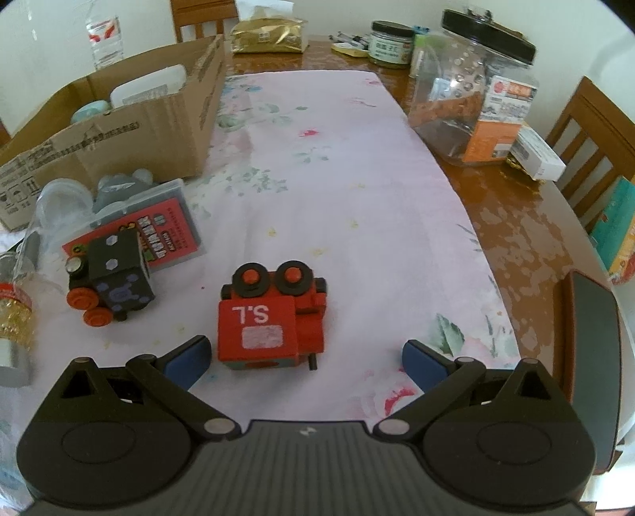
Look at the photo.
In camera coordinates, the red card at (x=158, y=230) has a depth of 15.0 cm.
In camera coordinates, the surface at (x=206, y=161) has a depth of 22.9 cm.
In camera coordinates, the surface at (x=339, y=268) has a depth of 17.6 cm.
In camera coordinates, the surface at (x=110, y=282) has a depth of 12.1 cm.
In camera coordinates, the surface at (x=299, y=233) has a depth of 18.9 cm.
